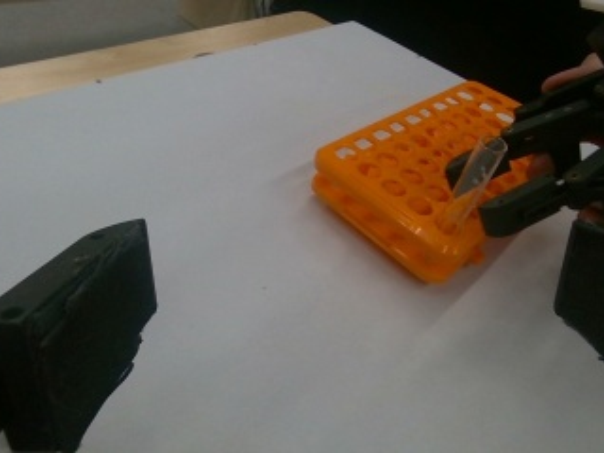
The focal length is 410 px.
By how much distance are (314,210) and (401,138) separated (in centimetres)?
9.1

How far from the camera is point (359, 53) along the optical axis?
1.771 feet

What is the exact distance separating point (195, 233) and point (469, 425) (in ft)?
0.69

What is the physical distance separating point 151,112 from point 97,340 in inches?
13.87

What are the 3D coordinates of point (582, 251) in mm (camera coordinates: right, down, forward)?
(56, 5, 80)

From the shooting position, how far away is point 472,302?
0.931ft

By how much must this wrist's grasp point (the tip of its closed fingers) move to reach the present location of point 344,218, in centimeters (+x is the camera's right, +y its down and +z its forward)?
(1.9, -0.8, 19.2)

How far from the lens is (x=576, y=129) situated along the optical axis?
0.23 m

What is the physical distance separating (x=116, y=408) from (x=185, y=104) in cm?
28.7

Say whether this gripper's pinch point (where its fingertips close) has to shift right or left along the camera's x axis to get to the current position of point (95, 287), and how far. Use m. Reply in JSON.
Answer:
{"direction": "left", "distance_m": 0.048}

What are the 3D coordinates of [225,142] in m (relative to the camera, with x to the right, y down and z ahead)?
(-0.068, -0.075, 0.367)

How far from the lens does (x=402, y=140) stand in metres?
0.33

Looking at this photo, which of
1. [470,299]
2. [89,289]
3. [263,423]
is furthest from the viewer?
[470,299]

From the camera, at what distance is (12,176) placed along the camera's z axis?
302 mm

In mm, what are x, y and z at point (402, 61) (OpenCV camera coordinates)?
(135, -221, 544)

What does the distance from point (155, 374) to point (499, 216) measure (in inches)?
8.00

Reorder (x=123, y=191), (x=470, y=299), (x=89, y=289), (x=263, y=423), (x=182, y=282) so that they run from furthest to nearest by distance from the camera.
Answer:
(x=123, y=191) → (x=470, y=299) → (x=182, y=282) → (x=263, y=423) → (x=89, y=289)

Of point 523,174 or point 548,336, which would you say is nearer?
point 548,336

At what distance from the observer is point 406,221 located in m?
0.26

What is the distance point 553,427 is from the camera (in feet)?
0.76

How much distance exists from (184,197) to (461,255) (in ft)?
0.66

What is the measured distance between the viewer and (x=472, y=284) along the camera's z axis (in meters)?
0.30

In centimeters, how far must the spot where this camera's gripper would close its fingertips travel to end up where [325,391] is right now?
14.6

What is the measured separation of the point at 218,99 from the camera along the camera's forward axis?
0.42 m

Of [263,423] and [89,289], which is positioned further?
[263,423]

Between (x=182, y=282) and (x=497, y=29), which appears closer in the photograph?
(x=182, y=282)

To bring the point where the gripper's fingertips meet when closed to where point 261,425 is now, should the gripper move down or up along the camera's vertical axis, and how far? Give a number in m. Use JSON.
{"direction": "down", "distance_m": 0.100}
